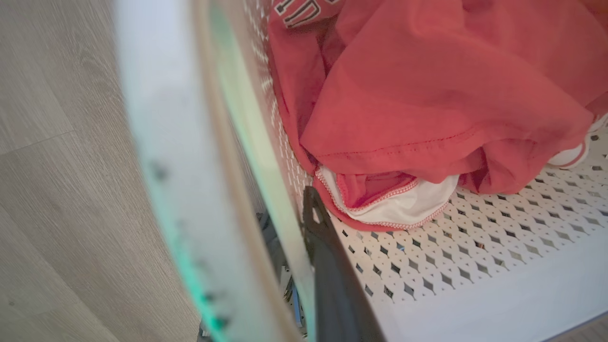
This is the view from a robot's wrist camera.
<question>Looking at this photo, what's the depth of the point at (117, 201), in centimetres? A rough figure will do. Reply in plain English.</question>
<answer>It's about 40 cm away.</answer>
<question>Could you estimate how far the point at (90, 11) is from the camera, in centimetres? A rough figure will do. Reply in plain English.</question>
<answer>Somewhere near 30 cm.</answer>
<question>how far away is the point at (123, 168) from the camera in this shot
In centimetres, please. A rough figure will do. Reply in plain English.</question>
<answer>The point at (123, 168) sits about 38 cm away.</answer>
